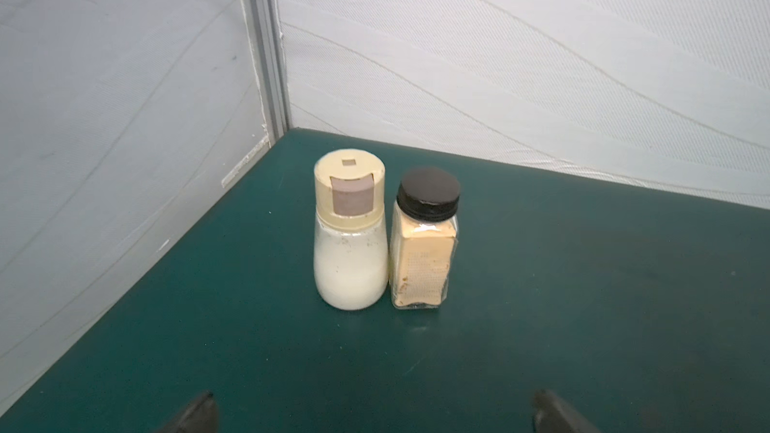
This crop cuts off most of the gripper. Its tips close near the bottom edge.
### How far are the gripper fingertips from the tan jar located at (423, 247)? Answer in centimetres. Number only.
14.3

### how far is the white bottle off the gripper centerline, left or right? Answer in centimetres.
left 1.3

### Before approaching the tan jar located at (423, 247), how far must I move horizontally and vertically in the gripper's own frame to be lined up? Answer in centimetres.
right 3.7; down 2.7

